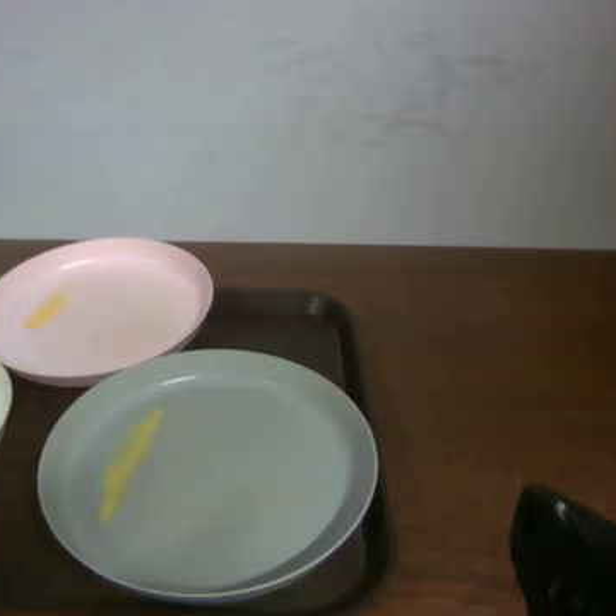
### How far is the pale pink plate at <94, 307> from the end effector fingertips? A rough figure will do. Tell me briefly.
roughly 40 centimetres

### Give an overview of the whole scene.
Plates with yellow marks on them rest on a dark tray, which lies on a dark brown surface in front of a plain pale wall. The right side of the surface is mostly clear, apart from a black object at the lower right edge of the view.

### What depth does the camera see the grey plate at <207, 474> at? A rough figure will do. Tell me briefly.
That's 32 centimetres.

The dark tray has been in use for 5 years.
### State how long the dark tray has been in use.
The dark tray has been in use for 5 years.

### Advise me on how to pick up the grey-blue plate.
Grip it by its raised rim and keep it level, staying clear of the yellow smear.

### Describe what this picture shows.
A pink plate and a grey-blue plate, each with a yellow smear, sit on a dark tray on a brown wood-look surface, with the edge of another pale dish at the left.

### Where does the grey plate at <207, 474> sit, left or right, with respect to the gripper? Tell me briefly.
Easy: left.

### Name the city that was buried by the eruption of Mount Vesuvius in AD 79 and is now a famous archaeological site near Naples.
That city is Pompeii.

